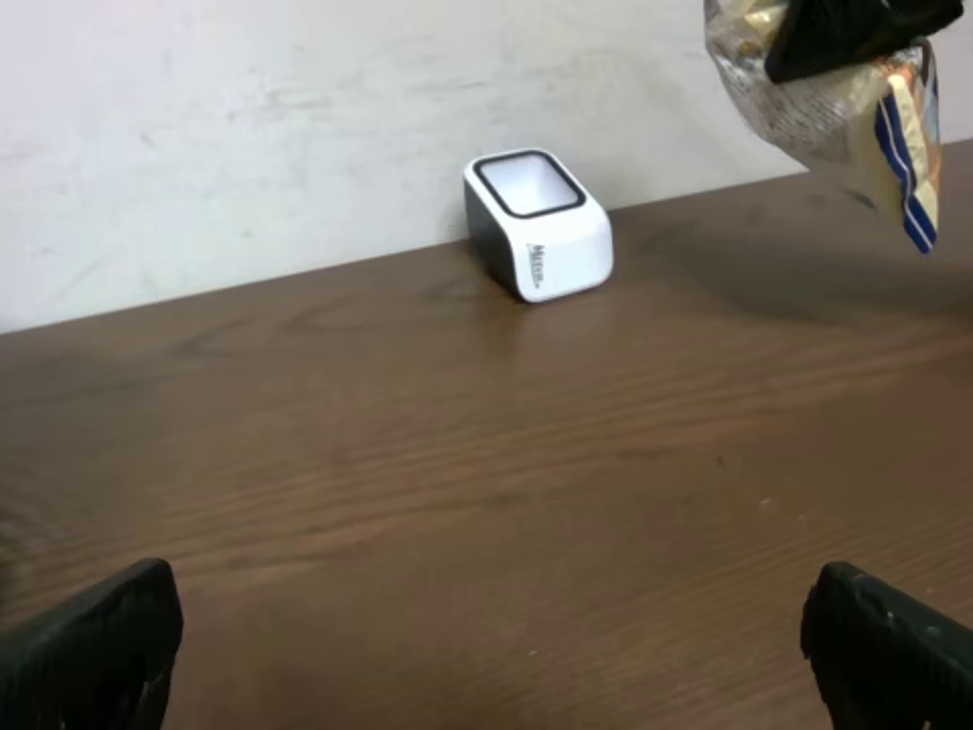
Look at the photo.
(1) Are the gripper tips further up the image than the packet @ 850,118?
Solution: no
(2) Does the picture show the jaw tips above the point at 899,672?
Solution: yes
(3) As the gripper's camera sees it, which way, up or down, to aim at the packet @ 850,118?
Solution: up
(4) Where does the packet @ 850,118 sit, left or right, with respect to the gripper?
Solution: right
